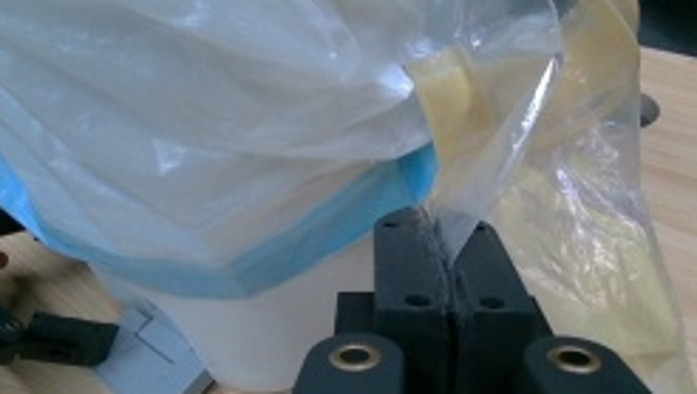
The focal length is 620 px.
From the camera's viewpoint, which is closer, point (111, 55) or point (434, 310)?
point (434, 310)

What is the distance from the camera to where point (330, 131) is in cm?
19.6

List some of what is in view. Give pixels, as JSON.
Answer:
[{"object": "bag", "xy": [570, 185]}]

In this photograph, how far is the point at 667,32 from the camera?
161.5cm

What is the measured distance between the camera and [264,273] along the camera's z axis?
0.226m

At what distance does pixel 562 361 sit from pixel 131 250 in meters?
0.169

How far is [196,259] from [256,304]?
40 millimetres

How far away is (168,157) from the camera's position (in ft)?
0.585

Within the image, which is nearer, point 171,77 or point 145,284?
point 171,77

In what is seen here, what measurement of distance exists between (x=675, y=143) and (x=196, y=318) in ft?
1.024

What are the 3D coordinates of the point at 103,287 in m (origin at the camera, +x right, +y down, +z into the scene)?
(-0.143, 0.054, 0.365)

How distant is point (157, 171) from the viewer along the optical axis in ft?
0.590

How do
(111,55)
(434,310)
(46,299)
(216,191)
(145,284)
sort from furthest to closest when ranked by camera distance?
1. (46,299)
2. (145,284)
3. (216,191)
4. (111,55)
5. (434,310)

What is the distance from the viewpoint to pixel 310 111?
0.608ft

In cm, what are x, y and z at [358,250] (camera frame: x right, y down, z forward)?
(0.4, 2.2, 25.2)

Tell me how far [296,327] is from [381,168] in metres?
0.079

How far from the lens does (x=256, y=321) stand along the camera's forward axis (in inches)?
9.69

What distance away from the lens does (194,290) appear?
9.01 inches
